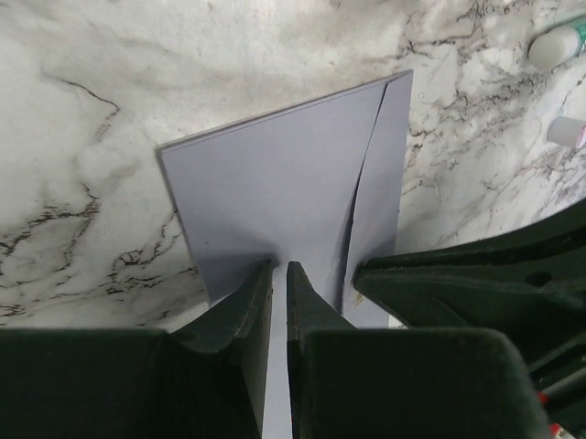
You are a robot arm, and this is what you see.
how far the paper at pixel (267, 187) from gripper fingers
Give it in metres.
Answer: 0.036
